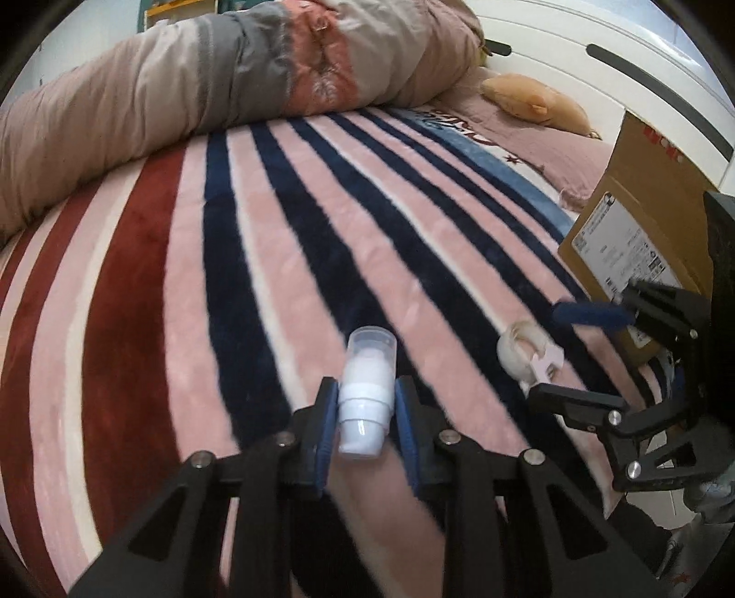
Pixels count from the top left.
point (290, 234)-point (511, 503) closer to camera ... point (511, 503)
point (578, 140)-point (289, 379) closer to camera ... point (289, 379)
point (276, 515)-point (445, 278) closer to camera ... point (276, 515)
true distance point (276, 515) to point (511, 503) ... 65 mm
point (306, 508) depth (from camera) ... 101 mm
